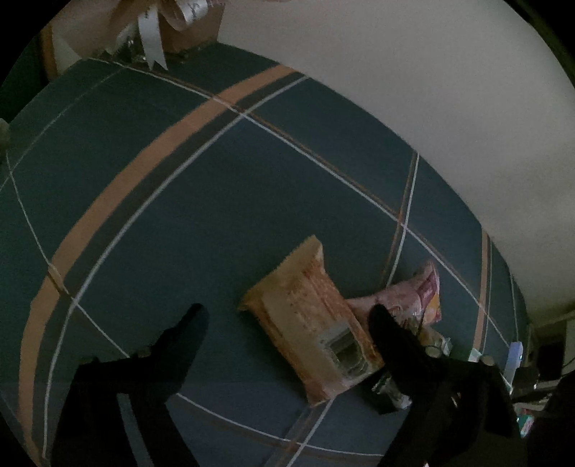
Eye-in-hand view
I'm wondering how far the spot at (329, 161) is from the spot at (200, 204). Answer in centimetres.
About 12.6 cm.
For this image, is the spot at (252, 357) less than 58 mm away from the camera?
No.
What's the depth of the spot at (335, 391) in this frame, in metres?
About 0.109 m.
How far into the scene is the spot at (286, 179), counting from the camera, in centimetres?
About 17.9 cm.
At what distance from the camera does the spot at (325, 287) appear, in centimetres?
About 12.0 cm.
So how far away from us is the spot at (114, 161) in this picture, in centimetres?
About 13.7 cm.
